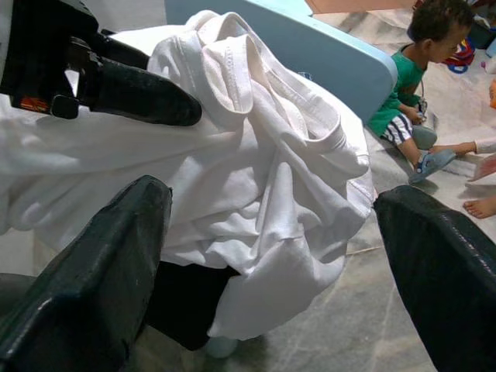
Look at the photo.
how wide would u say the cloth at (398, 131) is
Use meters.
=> 0.085 m or so.
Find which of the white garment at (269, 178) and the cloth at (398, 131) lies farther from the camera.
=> The cloth is deeper.
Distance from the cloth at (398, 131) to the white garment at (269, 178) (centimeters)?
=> About 97.1 cm, straight-line.
